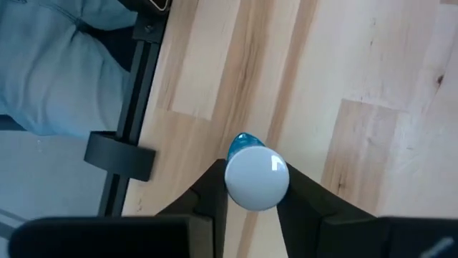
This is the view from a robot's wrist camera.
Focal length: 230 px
> How wide is the white round cap at (256, 175), so I know how far to open the claw, in centimetres? Digits only.
2.2
> What distance separates the white round cap at (256, 175) from the camera, in centimetres? Digits only.
7.9
